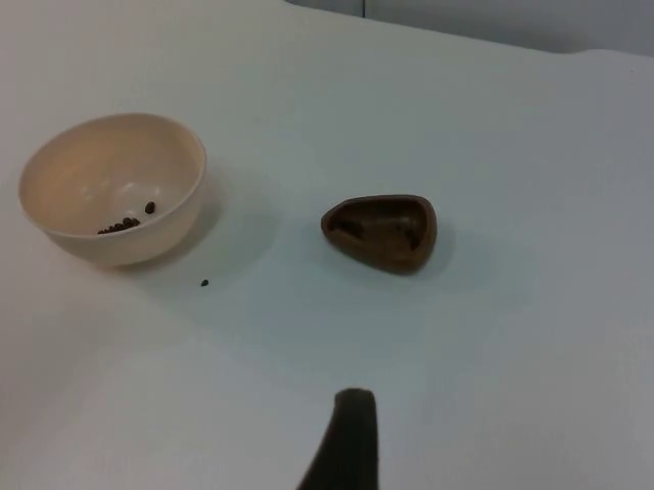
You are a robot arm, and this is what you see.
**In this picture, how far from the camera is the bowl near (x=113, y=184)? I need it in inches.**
22.0 inches

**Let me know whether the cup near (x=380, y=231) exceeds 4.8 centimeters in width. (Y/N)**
Y

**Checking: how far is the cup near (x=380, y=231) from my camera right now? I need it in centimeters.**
52.3 centimeters

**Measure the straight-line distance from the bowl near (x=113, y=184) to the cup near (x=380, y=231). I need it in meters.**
0.242 meters

